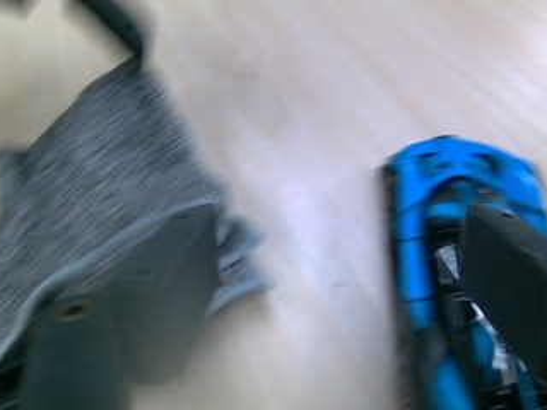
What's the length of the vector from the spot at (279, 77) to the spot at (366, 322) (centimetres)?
16.4cm.
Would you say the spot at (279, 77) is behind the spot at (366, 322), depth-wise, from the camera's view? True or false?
True.
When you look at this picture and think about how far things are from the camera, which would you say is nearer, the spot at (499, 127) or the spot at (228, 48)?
The spot at (499, 127).
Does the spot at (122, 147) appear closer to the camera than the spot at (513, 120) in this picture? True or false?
True.
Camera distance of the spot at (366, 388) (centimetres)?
14.2cm.
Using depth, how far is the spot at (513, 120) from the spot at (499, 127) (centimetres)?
1.0cm.
